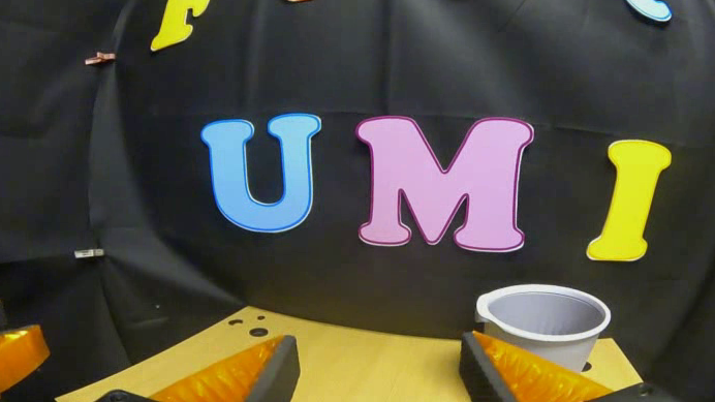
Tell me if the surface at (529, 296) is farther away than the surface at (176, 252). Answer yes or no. No.
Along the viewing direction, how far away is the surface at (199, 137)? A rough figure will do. About 28 in.
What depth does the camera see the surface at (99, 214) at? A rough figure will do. About 28 in.
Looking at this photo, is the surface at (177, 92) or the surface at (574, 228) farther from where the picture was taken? The surface at (177, 92).
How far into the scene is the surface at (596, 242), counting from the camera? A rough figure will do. About 21 in.
